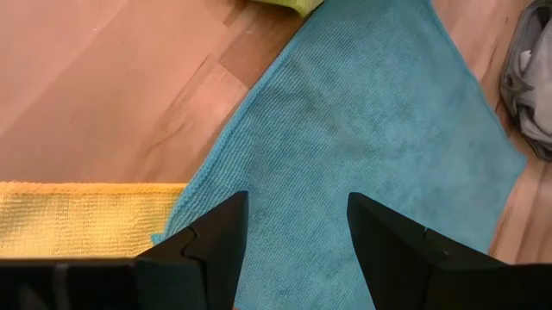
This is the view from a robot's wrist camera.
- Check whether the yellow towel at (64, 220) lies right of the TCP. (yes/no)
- no
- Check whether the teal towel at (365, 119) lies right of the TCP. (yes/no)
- yes
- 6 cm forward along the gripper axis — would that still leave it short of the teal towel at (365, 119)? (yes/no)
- yes
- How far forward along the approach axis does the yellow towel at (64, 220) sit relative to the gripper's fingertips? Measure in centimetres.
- 1.4 cm
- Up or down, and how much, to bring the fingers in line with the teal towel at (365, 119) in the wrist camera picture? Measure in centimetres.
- up 0.9 cm
